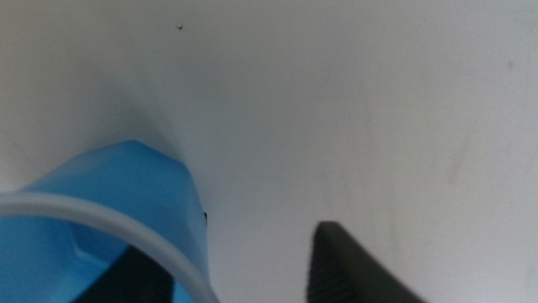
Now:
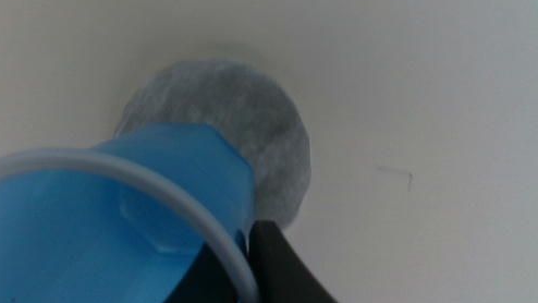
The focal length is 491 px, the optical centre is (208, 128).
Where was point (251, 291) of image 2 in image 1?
on the gripper
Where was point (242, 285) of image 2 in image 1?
on the gripper
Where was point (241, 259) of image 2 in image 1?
on the gripper
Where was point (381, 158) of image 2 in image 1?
out of view
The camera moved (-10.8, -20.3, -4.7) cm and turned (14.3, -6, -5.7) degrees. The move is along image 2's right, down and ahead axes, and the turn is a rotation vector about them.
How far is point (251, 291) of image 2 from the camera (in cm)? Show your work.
Match in image 1: it moves with the camera, so can't triangulate
Depth by eye ~ 9.6 cm
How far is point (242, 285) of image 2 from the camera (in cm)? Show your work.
Match in image 1: it moves with the camera, so can't triangulate
Depth by eye ~ 9.5 cm
